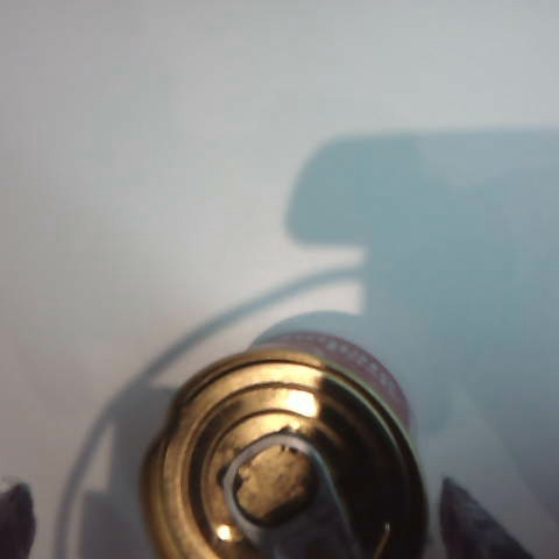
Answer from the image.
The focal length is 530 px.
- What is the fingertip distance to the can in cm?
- Around 1 cm to the can.
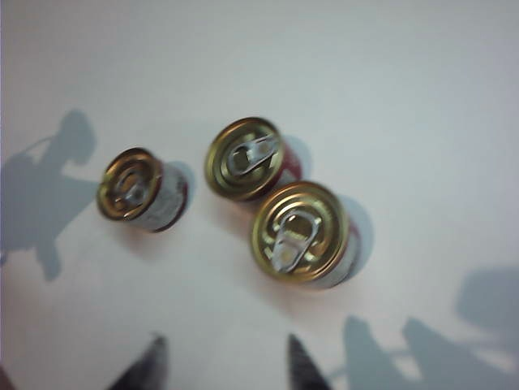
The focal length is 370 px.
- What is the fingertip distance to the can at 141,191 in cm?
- Around 18 cm to the can at 141,191.
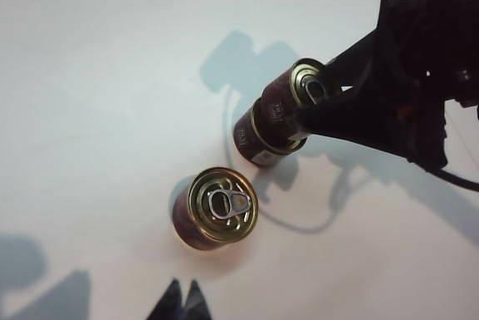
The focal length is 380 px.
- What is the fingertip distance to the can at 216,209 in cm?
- Around 16 cm to the can at 216,209.
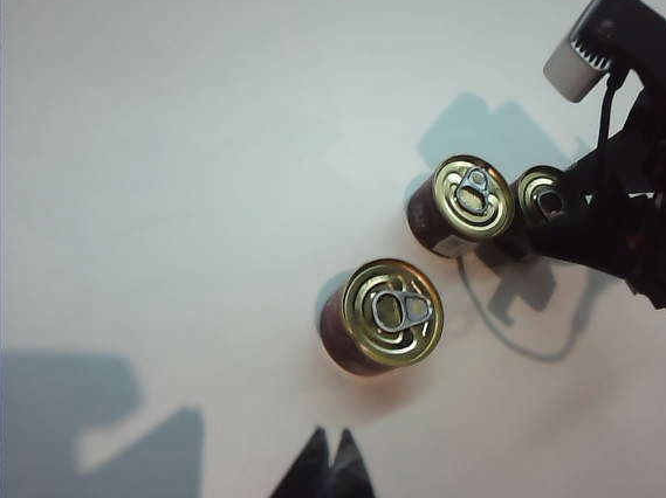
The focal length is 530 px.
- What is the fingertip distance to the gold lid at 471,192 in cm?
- Around 23 cm to the gold lid at 471,192.
